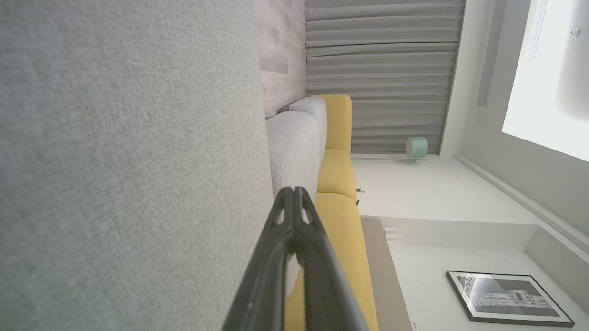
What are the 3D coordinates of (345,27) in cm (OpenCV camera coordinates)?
(68.1, -184.2, 316.0)

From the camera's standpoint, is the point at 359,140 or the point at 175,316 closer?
the point at 175,316

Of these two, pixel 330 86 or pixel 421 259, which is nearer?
pixel 421 259

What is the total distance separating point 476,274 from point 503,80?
7.363 ft

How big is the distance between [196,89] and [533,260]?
106.30 inches

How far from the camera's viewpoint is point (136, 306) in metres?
0.119

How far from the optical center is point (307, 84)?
11.411ft

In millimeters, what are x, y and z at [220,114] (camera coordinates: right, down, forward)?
(-65, -46, 208)

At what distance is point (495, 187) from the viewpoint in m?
2.442

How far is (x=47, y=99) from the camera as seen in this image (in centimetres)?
8.3

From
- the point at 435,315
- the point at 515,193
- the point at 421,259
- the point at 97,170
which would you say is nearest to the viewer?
the point at 97,170

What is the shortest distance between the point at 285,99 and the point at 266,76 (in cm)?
57.4

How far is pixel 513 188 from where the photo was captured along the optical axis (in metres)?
2.318

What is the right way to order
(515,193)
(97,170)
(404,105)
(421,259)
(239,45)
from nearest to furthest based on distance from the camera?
1. (97,170)
2. (239,45)
3. (421,259)
4. (515,193)
5. (404,105)

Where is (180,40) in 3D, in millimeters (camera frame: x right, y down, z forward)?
(-76, -84, 157)

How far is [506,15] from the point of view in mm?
2556

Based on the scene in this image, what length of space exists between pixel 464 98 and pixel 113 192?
400.8cm

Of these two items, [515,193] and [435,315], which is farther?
[515,193]

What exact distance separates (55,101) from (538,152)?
10.112 feet

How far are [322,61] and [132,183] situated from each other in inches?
141.04

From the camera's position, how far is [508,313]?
1.323m

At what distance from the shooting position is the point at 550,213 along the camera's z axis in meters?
1.861

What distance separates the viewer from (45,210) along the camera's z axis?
0.268 feet
